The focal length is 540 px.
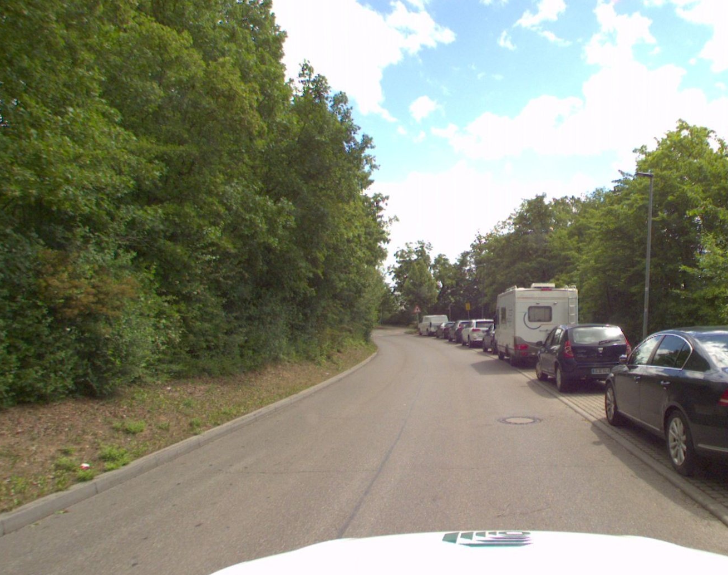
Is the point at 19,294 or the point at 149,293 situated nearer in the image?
the point at 19,294

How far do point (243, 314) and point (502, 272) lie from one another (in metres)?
41.0

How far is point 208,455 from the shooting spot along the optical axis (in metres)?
7.07

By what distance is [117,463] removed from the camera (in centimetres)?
622

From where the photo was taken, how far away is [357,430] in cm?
810

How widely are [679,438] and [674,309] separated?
13.3 meters

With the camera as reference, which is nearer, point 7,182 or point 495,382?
point 7,182

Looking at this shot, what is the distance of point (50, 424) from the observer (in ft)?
23.0

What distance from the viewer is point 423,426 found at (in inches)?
323

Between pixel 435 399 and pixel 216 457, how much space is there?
554cm

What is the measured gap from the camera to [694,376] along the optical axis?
460cm

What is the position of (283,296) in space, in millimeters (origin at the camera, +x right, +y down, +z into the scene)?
(-2115, 314, 16507)

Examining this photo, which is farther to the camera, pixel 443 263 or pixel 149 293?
pixel 443 263

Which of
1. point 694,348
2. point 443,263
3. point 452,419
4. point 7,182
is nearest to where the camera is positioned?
point 694,348

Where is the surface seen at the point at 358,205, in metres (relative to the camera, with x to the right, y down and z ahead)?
(0.01, -1.97, 13.70)

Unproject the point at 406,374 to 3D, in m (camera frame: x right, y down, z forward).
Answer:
(1.53, 2.87, 17.97)

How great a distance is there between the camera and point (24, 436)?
21.4 feet

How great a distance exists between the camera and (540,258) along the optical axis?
40.7 meters

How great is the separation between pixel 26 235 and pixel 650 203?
1732 cm

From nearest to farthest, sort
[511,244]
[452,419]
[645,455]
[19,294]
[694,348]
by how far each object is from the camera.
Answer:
[694,348]
[645,455]
[19,294]
[452,419]
[511,244]

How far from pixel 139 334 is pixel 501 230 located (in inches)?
1964

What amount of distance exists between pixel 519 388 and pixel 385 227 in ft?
50.3

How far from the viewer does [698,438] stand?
4424mm
